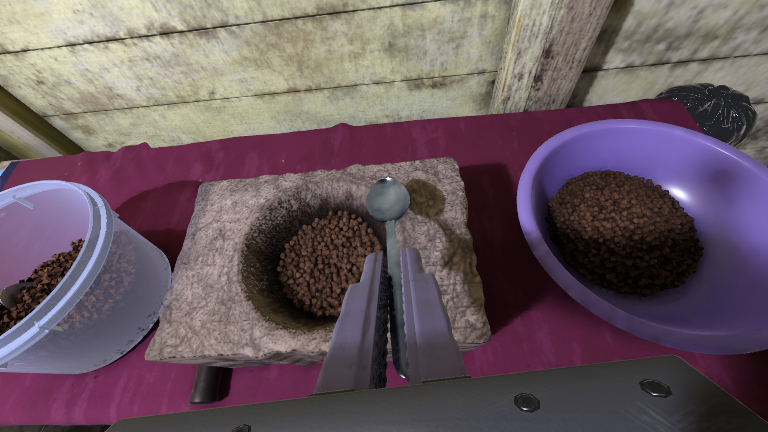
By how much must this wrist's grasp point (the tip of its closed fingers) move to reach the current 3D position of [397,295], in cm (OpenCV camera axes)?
(0.1, 1.5, -1.1)

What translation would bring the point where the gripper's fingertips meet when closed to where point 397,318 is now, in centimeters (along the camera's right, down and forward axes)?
(0.1, 2.6, -2.1)

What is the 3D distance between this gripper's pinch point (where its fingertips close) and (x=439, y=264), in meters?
0.09

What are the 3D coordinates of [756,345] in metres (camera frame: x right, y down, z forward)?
(0.307, 0.107, 0.265)

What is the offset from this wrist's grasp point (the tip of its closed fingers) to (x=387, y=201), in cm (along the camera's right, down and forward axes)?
(-0.4, -4.6, 7.3)

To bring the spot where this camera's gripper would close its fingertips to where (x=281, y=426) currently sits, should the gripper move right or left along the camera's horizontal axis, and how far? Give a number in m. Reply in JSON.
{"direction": "left", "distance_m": 0.028}

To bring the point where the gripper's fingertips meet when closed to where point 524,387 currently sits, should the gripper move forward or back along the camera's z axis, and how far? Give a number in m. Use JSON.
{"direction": "back", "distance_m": 0.139}

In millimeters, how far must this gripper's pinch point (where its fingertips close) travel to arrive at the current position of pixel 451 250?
96

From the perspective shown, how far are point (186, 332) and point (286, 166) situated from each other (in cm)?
31.4

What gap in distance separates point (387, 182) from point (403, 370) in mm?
165

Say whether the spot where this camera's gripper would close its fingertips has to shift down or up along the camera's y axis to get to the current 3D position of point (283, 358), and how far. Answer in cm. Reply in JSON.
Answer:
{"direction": "down", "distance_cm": 9.5}

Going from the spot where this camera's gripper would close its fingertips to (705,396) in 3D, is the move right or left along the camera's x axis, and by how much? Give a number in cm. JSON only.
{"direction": "right", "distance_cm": 5.1}

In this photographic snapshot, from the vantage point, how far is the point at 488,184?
46.7 centimetres

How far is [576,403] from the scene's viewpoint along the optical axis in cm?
6.1

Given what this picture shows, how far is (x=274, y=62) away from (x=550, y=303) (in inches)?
21.00

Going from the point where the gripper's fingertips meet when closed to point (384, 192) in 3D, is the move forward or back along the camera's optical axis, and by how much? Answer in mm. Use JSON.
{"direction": "forward", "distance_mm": 79}

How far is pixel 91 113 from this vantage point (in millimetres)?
612

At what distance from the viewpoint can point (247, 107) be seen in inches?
23.67

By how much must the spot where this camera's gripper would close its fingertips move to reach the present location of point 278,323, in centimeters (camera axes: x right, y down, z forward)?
(-9.6, 5.8, 6.6)

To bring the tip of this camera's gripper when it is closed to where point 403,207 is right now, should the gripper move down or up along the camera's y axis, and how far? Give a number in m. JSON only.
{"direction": "up", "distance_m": 0.040}
